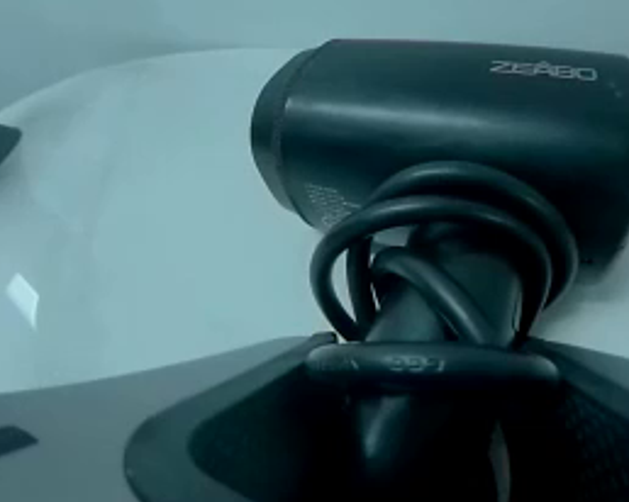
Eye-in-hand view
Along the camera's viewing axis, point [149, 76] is 345 mm out.
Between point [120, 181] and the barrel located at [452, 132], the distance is 240 mm.
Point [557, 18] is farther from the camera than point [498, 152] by 65 mm.
